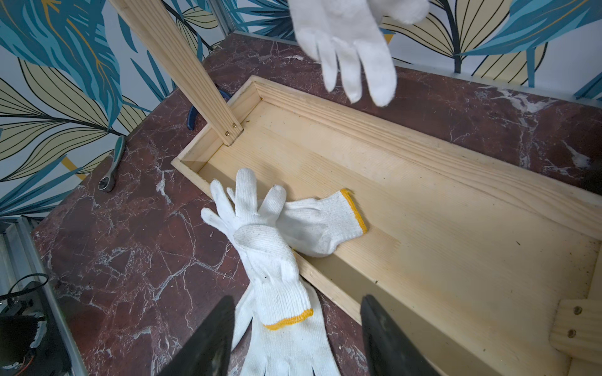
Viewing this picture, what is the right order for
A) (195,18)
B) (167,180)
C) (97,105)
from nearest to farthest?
(167,180)
(97,105)
(195,18)

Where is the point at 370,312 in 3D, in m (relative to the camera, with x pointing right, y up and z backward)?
(0.029, -0.047, -0.083)

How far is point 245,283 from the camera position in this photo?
1.037 ft

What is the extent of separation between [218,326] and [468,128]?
42.3 cm

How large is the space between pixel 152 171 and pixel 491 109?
0.66 metres

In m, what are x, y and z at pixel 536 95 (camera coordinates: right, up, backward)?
(0.383, 0.132, -0.335)

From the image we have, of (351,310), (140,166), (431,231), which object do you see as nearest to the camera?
(351,310)

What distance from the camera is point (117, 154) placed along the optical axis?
20.19 inches

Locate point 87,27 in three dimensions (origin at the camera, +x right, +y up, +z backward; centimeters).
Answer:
(-46.5, 32.7, -47.0)

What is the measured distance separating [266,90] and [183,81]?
0.533 ft

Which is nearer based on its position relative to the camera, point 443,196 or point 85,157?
point 443,196

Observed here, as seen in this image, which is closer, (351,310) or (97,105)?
(351,310)

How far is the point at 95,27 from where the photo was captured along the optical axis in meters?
0.48

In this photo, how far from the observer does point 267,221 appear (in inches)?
11.38

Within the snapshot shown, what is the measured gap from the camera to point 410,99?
39.0 centimetres

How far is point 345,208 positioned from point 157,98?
2.126 feet

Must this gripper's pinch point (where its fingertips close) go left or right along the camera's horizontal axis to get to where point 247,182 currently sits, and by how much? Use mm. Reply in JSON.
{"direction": "left", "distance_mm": 72}

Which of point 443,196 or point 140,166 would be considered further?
point 140,166

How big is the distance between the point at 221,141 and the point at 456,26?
1.540 ft

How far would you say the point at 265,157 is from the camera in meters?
0.40

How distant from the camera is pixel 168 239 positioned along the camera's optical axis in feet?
1.25

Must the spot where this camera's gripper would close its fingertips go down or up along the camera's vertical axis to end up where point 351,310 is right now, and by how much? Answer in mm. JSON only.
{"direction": "down", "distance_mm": 74}

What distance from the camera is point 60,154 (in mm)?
519

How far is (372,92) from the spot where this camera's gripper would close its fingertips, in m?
0.18

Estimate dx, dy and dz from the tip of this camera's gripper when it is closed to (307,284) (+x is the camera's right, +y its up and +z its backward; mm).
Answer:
(15, -70, -181)

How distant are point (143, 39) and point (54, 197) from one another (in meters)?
0.55

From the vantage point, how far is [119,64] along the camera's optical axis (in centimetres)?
53.9
